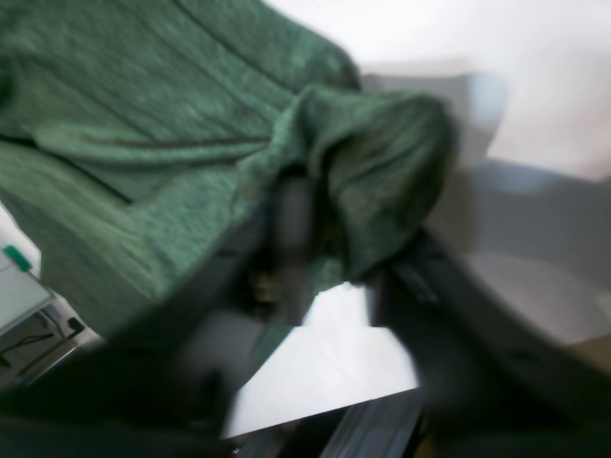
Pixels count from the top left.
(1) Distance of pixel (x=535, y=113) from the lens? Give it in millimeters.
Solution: 73 millimeters
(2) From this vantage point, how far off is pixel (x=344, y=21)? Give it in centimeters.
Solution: 8.8 centimeters
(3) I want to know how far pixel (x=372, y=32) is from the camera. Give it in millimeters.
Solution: 85 millimeters
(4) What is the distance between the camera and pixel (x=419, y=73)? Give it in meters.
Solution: 0.084 meters
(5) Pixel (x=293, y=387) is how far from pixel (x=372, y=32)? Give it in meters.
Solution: 0.235 meters
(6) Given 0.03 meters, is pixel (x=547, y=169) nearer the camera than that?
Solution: No
